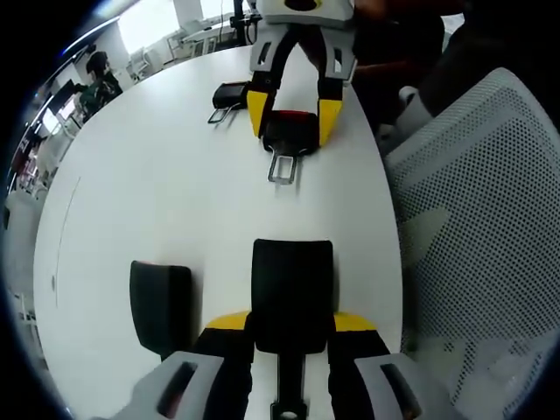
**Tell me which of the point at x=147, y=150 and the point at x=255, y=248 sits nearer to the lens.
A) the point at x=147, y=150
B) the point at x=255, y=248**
B) the point at x=255, y=248

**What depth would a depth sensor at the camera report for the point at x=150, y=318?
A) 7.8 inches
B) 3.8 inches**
B) 3.8 inches

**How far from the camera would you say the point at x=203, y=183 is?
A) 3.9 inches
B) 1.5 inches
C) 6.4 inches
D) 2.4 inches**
C) 6.4 inches

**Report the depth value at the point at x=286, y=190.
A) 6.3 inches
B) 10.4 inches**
A) 6.3 inches

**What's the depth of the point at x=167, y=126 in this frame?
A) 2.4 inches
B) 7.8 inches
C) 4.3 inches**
B) 7.8 inches

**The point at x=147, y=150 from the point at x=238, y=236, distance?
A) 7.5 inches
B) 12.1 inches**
A) 7.5 inches

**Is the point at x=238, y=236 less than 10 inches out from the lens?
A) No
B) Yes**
B) Yes

